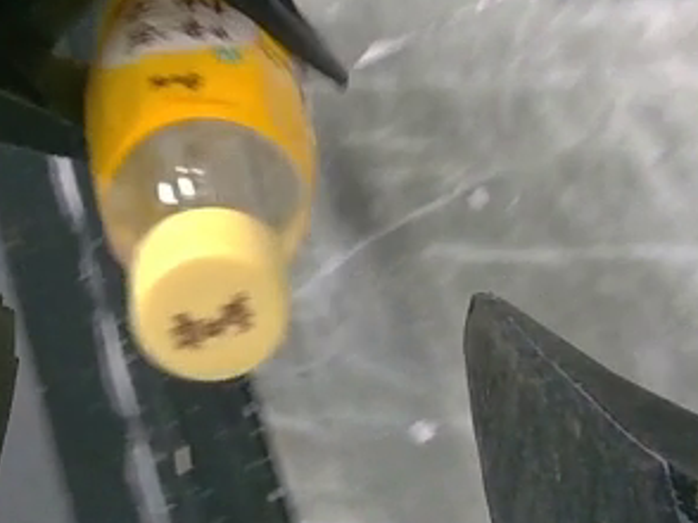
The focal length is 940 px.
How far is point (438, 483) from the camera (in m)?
0.409
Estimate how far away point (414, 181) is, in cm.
43.4
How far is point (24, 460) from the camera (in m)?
0.494
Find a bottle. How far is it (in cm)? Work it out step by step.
Position in the image: (198, 120)
Edge pixels: (92, 176), (314, 148)
Size in pixels = sqrt((314 - 92)^2 + (176 - 148)^2) = 224 px
Real size ≈ 5.3 cm
Distance = focal length * real size / size in pixels = 940 * 5.3 / 224 = 22.2 cm
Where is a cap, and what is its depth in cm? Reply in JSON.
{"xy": [207, 300], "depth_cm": 17.1}
